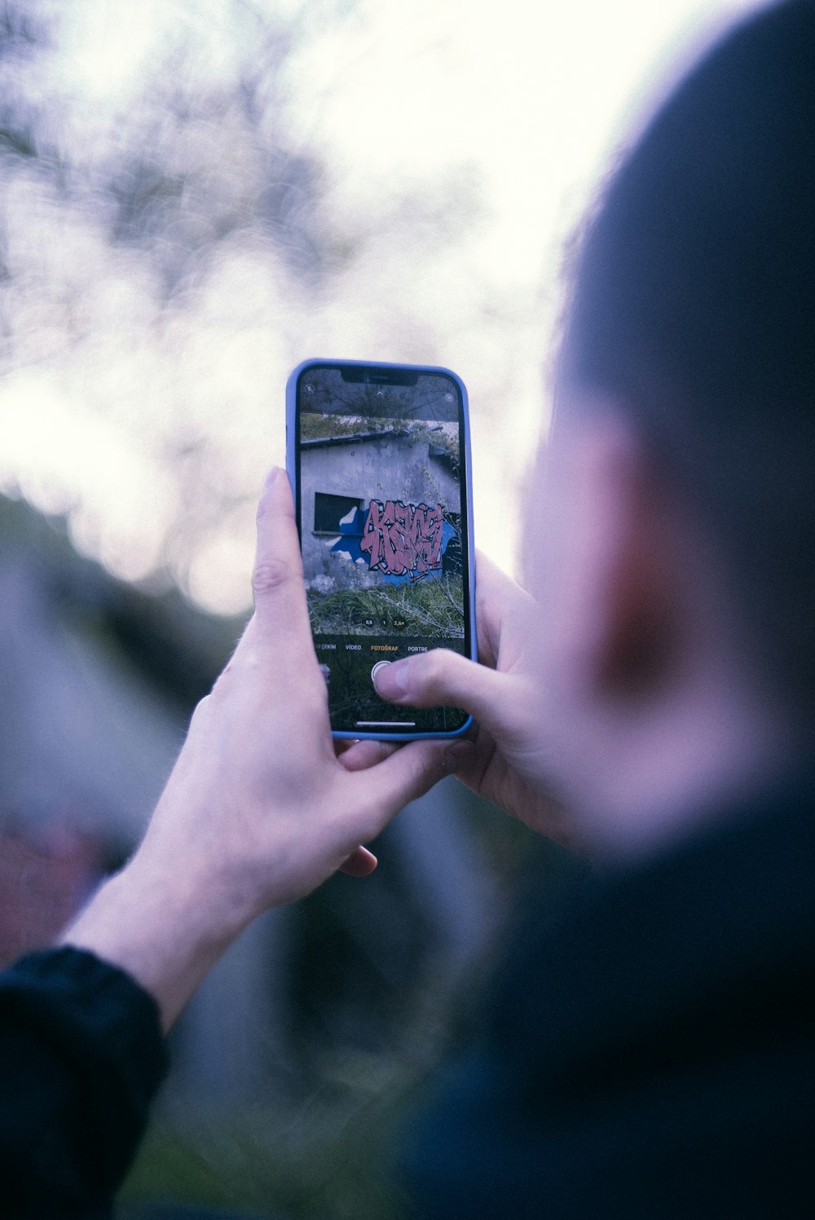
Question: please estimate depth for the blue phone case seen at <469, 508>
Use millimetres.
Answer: 436mm.

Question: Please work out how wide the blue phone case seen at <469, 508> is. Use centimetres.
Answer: 6.6cm.

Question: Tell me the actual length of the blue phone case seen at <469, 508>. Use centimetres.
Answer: 14.9cm.

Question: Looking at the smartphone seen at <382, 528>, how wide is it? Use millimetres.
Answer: 66mm.

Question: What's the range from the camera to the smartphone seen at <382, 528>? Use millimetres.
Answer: 424mm.

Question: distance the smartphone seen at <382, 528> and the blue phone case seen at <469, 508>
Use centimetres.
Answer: 3.7cm.

